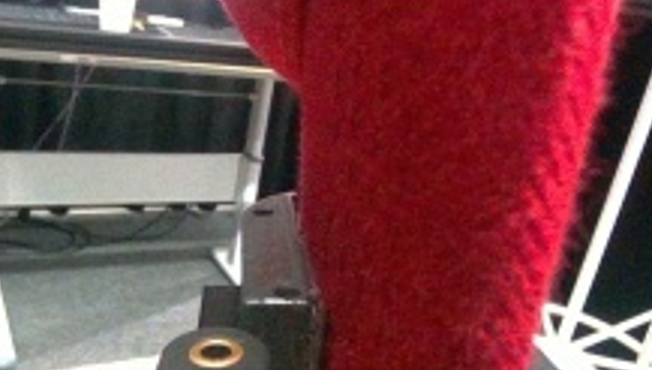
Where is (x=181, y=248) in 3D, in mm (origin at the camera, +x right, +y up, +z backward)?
(-477, -208, -2104)

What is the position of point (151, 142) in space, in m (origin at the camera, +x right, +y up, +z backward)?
(-0.520, 0.124, -1.908)

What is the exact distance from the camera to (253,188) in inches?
75.84

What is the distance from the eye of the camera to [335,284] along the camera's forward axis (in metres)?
0.076

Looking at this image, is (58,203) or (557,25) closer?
(557,25)

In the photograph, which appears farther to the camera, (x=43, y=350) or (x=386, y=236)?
(x=43, y=350)

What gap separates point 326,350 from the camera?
0.080 metres

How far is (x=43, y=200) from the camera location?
1659 mm

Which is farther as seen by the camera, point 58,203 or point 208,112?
point 208,112

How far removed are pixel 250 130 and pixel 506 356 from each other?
186.6 cm

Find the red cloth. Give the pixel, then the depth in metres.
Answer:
(458, 197), 0.060 metres

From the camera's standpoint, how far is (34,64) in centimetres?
166.8

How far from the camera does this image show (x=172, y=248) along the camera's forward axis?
2090 mm

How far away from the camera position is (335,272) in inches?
2.97

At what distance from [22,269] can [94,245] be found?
0.909ft

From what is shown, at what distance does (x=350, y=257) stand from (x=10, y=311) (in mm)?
1718

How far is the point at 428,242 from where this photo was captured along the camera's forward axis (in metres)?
0.062
